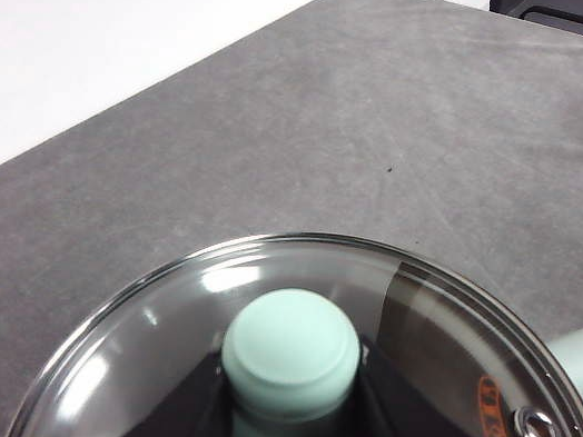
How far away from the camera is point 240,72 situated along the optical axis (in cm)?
58.2

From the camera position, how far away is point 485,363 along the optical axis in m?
0.152

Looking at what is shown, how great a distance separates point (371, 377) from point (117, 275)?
1.007 ft

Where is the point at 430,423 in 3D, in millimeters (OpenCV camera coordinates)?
(22, 33, 81)

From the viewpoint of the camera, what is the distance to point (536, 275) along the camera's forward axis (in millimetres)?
360

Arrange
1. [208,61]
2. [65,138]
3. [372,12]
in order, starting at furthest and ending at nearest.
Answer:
[372,12]
[208,61]
[65,138]

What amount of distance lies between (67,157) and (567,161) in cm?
45.3

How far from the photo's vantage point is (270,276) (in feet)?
0.596

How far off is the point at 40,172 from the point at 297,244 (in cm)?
35.7

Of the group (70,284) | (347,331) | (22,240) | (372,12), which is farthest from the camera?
(372,12)

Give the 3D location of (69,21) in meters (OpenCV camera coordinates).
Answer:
(-0.201, -0.179, 0.468)

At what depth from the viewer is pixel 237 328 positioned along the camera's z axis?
0.111 m

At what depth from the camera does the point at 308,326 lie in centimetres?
11.1

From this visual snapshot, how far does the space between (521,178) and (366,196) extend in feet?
0.442

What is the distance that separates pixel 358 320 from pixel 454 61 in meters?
0.495

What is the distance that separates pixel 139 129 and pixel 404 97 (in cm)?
27.3

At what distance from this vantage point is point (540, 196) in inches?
16.48

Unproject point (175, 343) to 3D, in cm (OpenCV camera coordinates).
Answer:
(-3.8, 4.1, 16.5)

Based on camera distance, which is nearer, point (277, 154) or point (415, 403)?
point (415, 403)

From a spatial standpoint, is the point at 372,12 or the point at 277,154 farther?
the point at 372,12

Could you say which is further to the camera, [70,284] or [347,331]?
[70,284]

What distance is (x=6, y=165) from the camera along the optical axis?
46.9 centimetres

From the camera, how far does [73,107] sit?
505 mm
